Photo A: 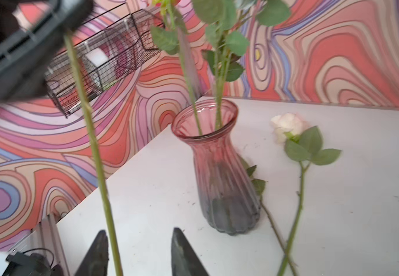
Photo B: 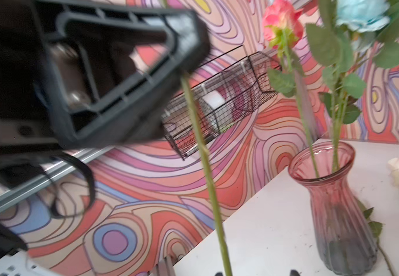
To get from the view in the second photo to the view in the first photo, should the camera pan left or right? right
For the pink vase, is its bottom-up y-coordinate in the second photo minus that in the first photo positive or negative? negative
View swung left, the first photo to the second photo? yes
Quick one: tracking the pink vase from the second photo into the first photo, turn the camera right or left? left
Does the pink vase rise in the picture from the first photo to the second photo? no
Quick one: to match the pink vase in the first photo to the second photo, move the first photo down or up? down
